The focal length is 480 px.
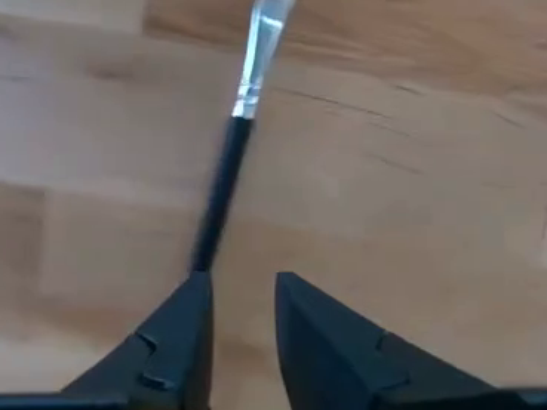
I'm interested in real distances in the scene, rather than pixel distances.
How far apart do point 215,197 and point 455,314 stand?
3.01 inches

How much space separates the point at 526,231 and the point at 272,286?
0.073m

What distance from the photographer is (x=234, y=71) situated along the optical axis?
129 mm

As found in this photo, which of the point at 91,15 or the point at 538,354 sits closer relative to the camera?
the point at 91,15

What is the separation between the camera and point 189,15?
126 mm

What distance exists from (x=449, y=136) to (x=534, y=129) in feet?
0.078

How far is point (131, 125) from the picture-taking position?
0.414ft

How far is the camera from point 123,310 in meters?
0.130

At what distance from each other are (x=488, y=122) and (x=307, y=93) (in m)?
0.051

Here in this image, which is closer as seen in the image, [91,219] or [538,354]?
[91,219]

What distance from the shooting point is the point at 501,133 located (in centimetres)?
14.2

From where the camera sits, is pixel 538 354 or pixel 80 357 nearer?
pixel 80 357

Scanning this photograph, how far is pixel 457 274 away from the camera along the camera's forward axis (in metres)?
0.144

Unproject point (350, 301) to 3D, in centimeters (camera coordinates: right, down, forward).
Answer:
(2.1, 2.7, 14.0)

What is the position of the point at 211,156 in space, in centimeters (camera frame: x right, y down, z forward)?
(-1.7, -1.3, 13.0)

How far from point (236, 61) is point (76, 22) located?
44 mm

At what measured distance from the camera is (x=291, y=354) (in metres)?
0.092

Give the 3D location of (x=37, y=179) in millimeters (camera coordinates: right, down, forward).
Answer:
(-64, -7, 124)

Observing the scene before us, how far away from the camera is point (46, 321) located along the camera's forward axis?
0.418ft

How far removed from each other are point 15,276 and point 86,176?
3.4cm

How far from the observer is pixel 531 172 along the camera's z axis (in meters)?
0.145
